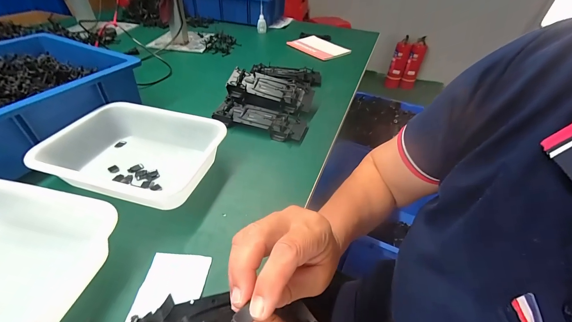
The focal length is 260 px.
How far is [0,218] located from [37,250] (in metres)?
0.085

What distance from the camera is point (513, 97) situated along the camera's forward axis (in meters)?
0.198

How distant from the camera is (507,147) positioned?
0.194 m

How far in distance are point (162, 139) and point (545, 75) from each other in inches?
20.46

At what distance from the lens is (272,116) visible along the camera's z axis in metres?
0.550

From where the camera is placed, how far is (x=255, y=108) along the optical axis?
56.8 centimetres

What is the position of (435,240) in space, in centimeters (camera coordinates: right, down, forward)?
(14.7, 7.8, 25.4)

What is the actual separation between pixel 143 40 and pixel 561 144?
126.1 centimetres

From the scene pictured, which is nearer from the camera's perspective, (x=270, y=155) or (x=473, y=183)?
(x=473, y=183)

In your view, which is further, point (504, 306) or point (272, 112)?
point (272, 112)

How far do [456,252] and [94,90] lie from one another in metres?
0.579

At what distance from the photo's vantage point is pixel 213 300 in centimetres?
22.0

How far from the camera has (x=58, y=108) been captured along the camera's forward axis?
41.7 cm

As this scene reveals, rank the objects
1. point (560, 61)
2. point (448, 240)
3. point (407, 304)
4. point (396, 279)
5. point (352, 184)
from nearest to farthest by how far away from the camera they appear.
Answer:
point (560, 61) → point (448, 240) → point (407, 304) → point (396, 279) → point (352, 184)

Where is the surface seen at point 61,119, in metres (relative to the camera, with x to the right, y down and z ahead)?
(-0.372, -0.068, 0.427)

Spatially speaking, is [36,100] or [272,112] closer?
[36,100]

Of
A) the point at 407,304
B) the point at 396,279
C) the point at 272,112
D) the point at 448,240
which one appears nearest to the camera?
the point at 448,240

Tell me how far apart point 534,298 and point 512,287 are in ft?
0.048

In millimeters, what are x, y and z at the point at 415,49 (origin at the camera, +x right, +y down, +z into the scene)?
(1144, -992, 2289)

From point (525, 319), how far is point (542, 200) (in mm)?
78

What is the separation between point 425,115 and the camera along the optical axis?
0.940ft

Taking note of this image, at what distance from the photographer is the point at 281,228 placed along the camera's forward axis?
19.2cm

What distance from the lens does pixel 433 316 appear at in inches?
9.29
